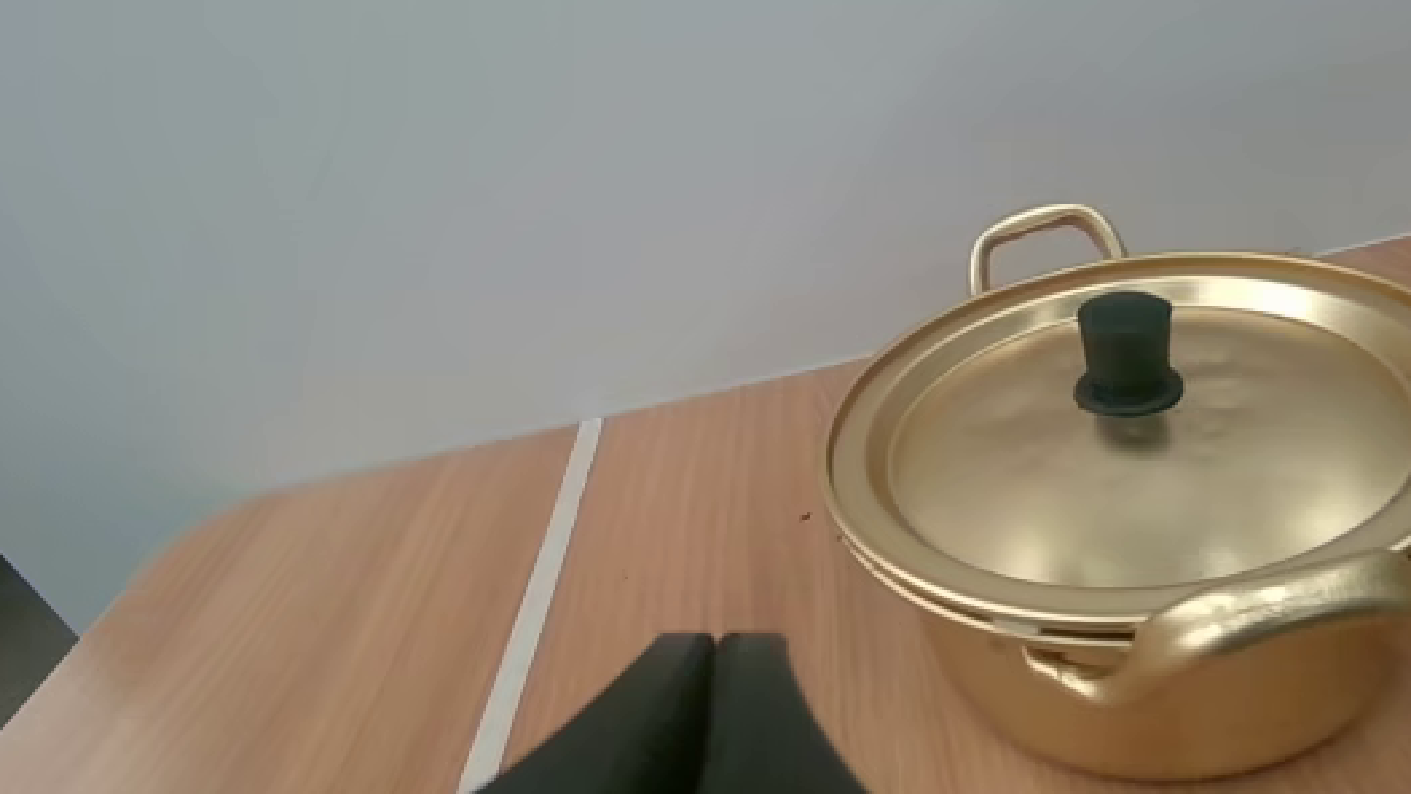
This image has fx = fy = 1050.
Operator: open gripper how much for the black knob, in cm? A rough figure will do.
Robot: About 2 cm
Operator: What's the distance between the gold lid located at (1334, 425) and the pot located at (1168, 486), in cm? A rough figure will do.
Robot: About 4 cm
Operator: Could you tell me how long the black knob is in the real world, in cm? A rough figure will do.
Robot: About 3 cm
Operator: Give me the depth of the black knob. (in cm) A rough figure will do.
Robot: About 26 cm
